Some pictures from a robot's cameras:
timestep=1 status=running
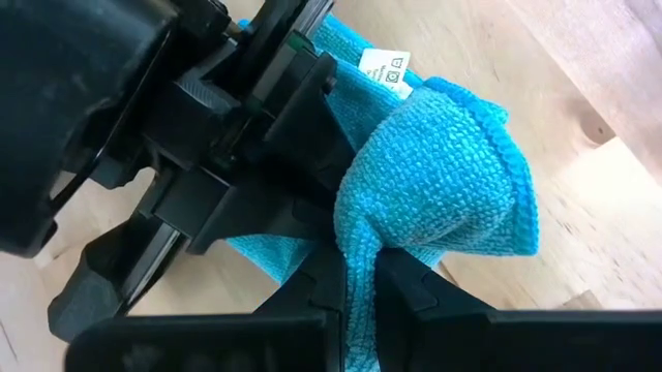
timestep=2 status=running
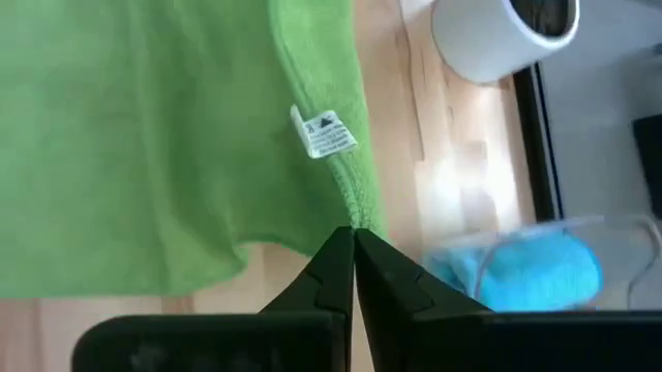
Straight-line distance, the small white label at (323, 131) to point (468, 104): 235 mm.
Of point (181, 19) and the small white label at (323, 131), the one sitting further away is point (181, 19).
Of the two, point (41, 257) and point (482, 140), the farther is point (482, 140).
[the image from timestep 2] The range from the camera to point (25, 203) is 179 mm.
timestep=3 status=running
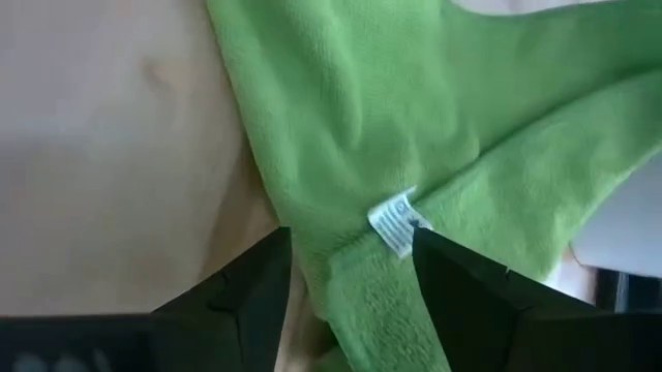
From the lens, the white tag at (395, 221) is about 124 mm away.
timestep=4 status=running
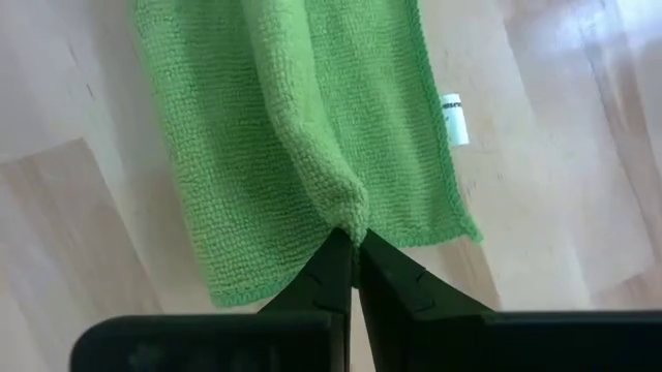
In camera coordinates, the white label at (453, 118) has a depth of 144 mm.
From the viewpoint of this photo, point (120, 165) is 123 mm away.
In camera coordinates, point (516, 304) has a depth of 154 mm.
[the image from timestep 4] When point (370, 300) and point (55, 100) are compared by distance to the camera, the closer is point (370, 300).
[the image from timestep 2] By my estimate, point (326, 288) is 66 mm from the camera.
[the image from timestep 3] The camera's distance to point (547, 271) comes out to 160 mm.
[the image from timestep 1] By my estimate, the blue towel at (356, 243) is 85 mm from the camera.
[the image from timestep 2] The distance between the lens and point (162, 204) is 205 mm.
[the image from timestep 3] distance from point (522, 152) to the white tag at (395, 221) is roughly 98 mm
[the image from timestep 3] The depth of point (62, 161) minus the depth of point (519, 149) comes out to -85 mm.
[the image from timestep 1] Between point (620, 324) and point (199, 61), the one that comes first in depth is point (620, 324).
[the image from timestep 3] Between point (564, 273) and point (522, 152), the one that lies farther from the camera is point (564, 273).
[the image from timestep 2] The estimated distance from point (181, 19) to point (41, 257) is 165 mm.
